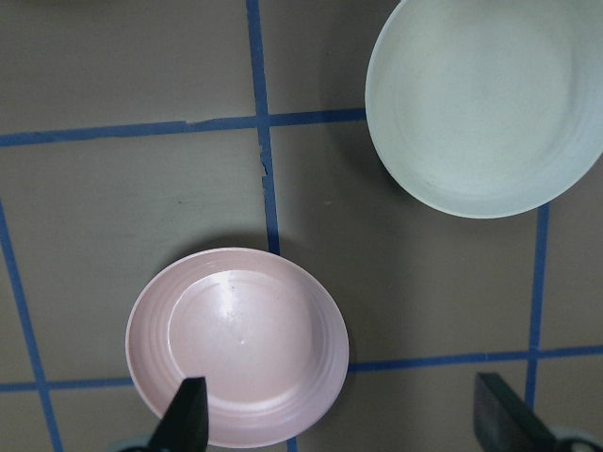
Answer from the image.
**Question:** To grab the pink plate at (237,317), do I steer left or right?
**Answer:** Left, that's it.

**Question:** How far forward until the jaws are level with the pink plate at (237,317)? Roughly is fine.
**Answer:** About 25 centimetres, forward only.

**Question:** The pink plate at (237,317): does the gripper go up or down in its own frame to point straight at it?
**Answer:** Go down.

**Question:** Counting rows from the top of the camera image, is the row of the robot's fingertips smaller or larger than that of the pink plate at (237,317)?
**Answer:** The row number is larger for the robot's fingertips.

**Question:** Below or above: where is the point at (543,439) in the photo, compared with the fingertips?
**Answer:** The point at (543,439) appears below the fingertips in the photo.

